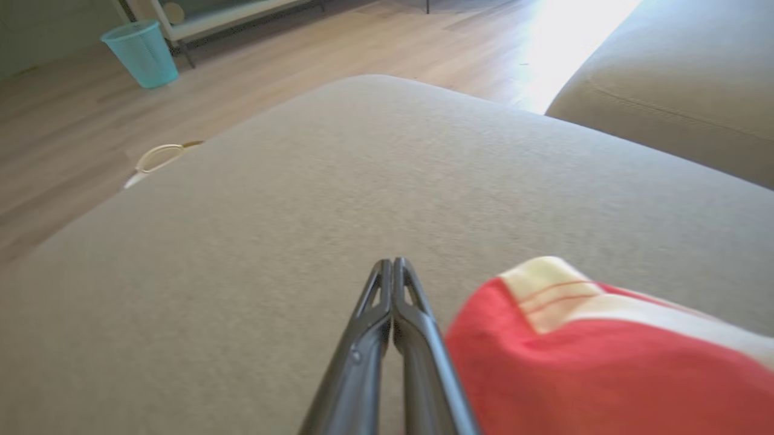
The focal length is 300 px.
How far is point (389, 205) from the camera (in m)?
0.217
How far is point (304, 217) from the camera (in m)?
0.221
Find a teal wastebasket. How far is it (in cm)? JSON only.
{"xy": [142, 51], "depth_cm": 131.1}
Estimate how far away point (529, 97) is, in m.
1.094
